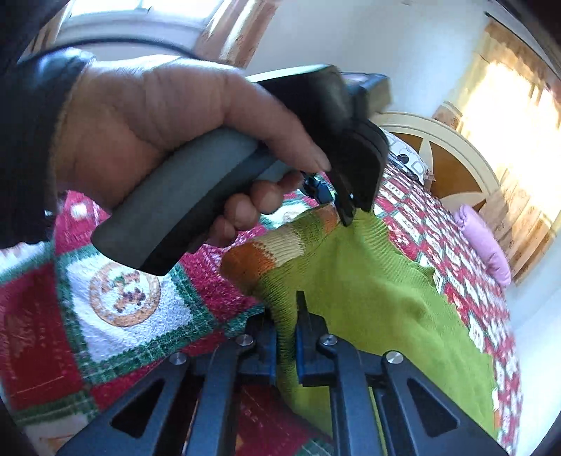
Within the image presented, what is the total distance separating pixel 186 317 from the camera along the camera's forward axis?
0.115 m

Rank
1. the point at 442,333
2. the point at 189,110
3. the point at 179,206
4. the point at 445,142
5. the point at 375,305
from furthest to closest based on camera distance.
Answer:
the point at 445,142 > the point at 442,333 > the point at 375,305 > the point at 179,206 > the point at 189,110

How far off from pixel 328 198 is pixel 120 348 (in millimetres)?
221

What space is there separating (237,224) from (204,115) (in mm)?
58

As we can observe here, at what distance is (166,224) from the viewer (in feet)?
0.273

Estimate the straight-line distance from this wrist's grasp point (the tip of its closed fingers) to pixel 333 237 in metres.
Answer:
0.096

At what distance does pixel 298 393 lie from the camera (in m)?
0.100

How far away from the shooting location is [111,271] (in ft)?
0.357

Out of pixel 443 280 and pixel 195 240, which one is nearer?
pixel 195 240

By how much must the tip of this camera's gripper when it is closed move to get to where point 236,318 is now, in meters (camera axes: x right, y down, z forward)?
(-0.029, 0.012, 0.001)

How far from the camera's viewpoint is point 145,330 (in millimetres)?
96

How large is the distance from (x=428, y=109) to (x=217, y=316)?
1933mm

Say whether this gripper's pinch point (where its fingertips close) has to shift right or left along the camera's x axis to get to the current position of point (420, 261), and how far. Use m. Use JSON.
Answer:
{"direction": "right", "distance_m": 0.246}

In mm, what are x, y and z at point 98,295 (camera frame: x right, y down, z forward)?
(-112, 33, 94)

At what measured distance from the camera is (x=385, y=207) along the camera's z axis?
0.413 meters

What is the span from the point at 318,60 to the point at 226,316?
2.089 meters

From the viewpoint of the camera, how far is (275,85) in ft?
0.245

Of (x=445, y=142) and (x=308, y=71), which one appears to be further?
(x=445, y=142)

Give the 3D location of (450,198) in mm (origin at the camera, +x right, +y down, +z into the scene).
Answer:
(1267, -329, 1226)

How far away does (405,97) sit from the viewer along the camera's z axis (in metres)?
1.245

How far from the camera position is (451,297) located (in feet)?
0.989

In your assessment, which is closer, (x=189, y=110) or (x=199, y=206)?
(x=189, y=110)

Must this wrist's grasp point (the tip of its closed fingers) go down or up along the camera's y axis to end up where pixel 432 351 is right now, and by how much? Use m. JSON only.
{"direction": "down", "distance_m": 0.075}

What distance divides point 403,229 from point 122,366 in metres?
0.456

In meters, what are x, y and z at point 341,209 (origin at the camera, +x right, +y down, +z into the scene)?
(0.060, -0.033, 0.208)

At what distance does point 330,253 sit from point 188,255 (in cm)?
11.8

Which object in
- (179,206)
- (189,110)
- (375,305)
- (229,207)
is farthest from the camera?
(375,305)
